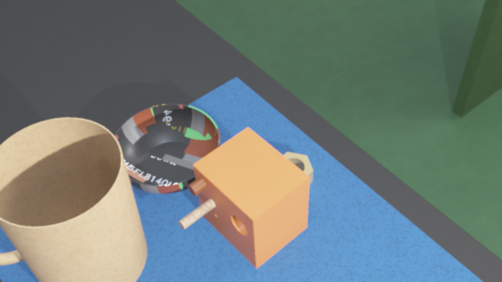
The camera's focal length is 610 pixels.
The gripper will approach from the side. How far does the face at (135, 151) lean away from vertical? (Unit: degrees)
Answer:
53
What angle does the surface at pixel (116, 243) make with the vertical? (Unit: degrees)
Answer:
2
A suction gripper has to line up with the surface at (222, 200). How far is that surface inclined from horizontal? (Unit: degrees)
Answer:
90
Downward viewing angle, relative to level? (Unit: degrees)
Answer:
49
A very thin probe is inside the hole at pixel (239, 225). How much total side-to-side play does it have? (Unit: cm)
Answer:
2.0
